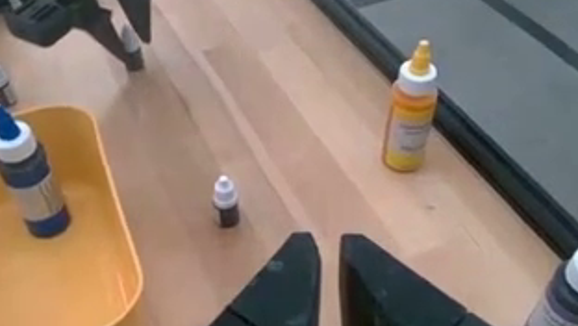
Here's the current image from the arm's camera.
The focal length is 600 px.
From where the picture was taken, the spot at pixel (408,252) is about 45.4 cm away.
The camera's distance to the spot at pixel (562,6) is greater than its distance to the spot at pixel (521,297) by 176.1 cm.
Straight-line distance, the spot at pixel (408,252) to the spot at pixel (234,282): 13.2 cm.
The range from the camera to the spot at pixel (67,2) is 50.3 cm.
Depth comparison of the spot at pixel (234,282) and the spot at pixel (499,71): the farther is the spot at pixel (499,71).
